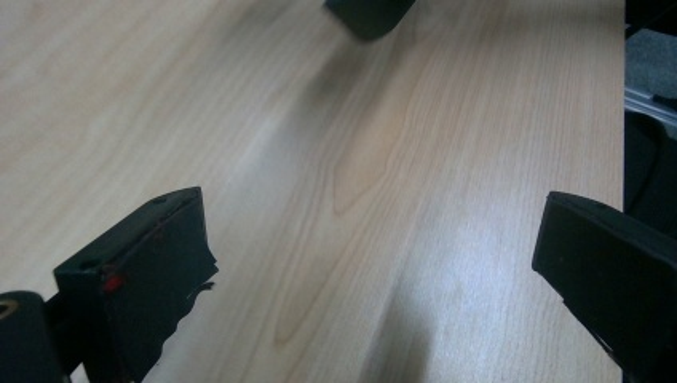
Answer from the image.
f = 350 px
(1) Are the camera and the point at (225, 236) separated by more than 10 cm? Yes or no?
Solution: Yes
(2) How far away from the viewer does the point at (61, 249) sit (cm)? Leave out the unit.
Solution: 14.2
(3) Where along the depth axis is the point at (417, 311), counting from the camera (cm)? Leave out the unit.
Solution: 13.9
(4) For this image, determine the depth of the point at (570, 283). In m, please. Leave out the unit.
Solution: 0.086
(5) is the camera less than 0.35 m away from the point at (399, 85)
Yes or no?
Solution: Yes
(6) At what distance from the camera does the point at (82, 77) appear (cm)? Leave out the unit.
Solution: 18.7
